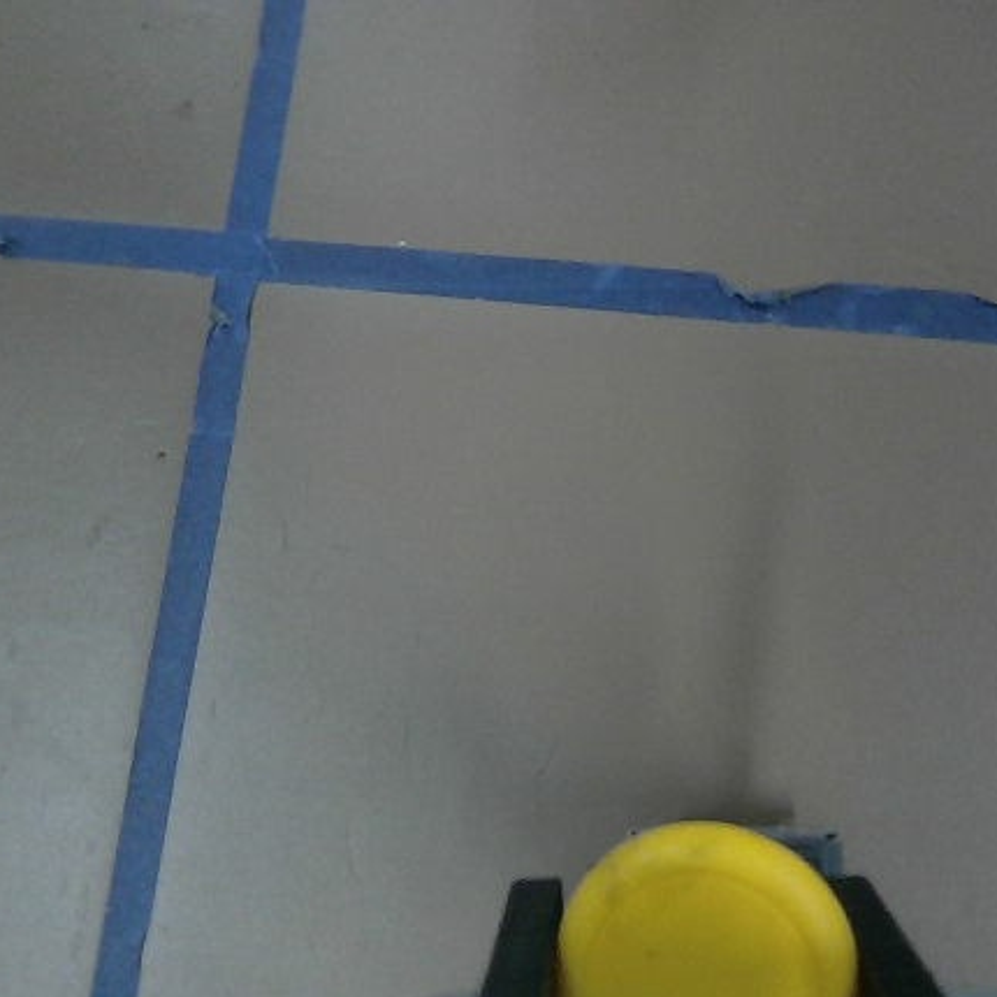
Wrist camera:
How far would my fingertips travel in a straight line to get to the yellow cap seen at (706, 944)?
0.035 meters.

